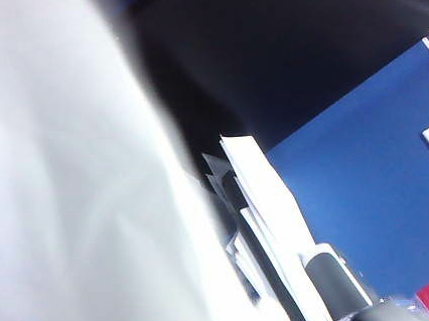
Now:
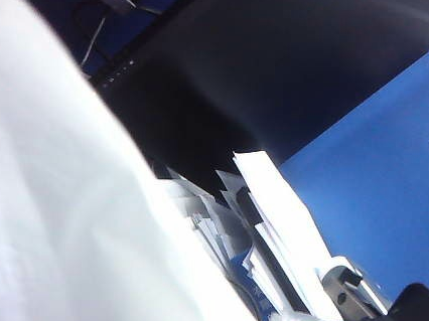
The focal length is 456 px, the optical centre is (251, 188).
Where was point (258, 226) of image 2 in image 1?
[243, 211]
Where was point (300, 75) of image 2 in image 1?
[291, 60]
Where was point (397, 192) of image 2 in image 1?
[382, 181]
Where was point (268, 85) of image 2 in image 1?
[258, 68]
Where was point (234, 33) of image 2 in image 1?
[225, 13]
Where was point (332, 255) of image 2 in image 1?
[317, 242]
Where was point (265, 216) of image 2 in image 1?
[250, 201]
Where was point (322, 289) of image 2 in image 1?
[305, 274]
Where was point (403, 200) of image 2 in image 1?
[388, 189]
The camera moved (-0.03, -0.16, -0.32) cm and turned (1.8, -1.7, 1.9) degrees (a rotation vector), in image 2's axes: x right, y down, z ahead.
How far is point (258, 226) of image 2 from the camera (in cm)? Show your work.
Same point in image 1: (243, 211)
Lens distortion: small
Without the rotation = (243, 211) rotated by (-1.8, 1.7, -1.9) degrees = (258, 225)
Parallax in y = 225 - 226 = -1 px, too small to triangulate
Estimated depth ≈ 46.3 cm
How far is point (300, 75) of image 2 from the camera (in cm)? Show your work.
Same point in image 1: (291, 60)
Lens distortion: small
Without the rotation = (291, 60) rotated by (-1.8, 1.7, -1.9) degrees = (300, 74)
Parallax in y = 74 - 75 = -1 px, too small to triangulate
Estimated depth ≈ 52.9 cm
